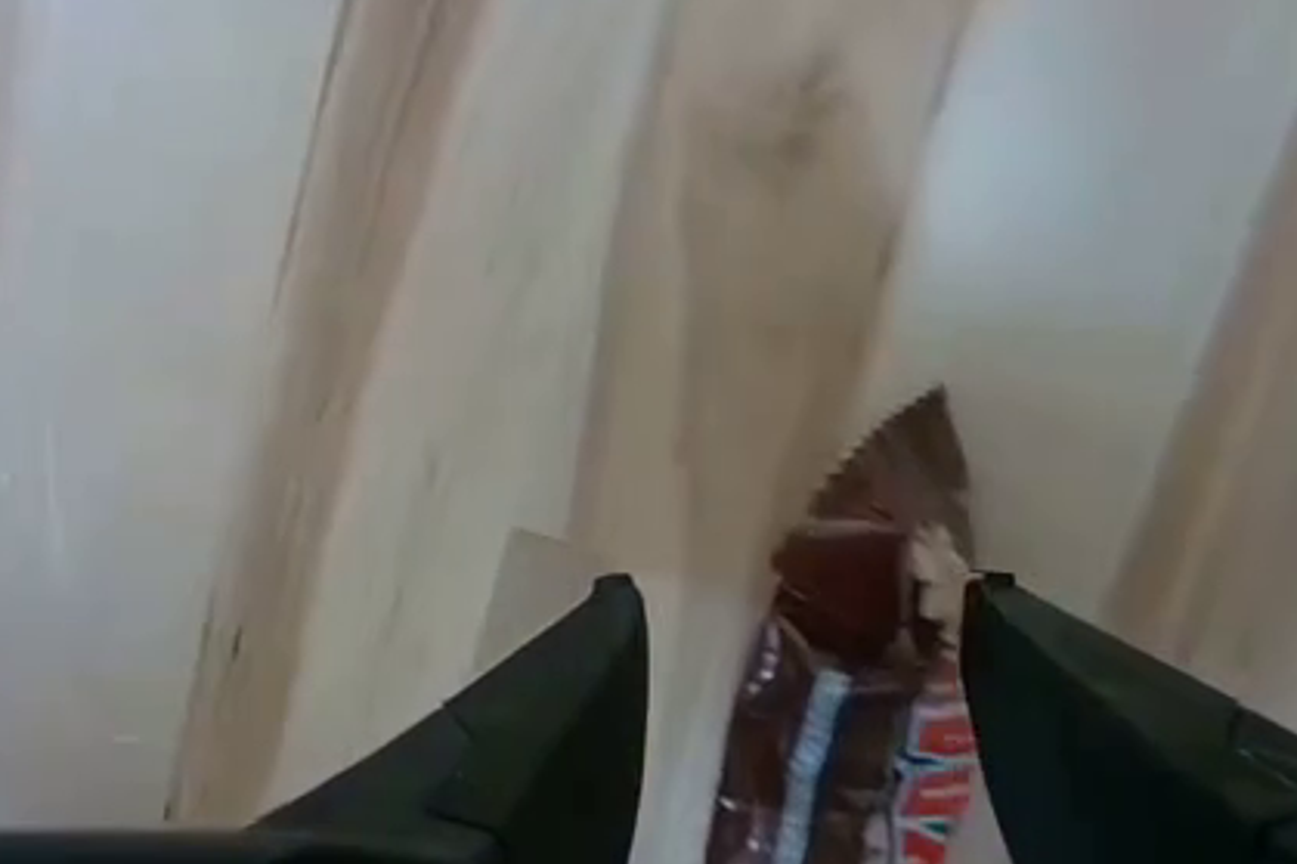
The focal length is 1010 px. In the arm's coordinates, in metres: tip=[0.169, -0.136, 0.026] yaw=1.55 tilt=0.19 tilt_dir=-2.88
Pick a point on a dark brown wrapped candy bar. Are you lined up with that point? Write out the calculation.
Dark brown wrapped candy bar: at (840, 763)
Going straight down, the gripper lands at: (806, 578)
Offset right in the image ≈ 0.004 m
Offset up in the image ≈ -0.024 m
Image right, in the arm's axes = (cos(yaw), sin(yaw)) = (cos(1.55), sin(1.55)) = (0.021, 1.000)
Image up, in the arm's axes = (-sin(yaw), cos(yaw)) = (-1.000, 0.021)
Move = offset right · image right + offset up · image up = 0.004 · (0.021, 1.000) + (-0.024) · (-1.000, 0.021) = (0.024, 0.003) m
Target = tip + move = (0.169, -0.136) + (0.024, 0.003) = (0.193, -0.133) m
Distance to move = √(0.024² + 0.003²) = 0.024 m
Lined up (within 0.02 m)? 0.024 ≥ 0.02, so no
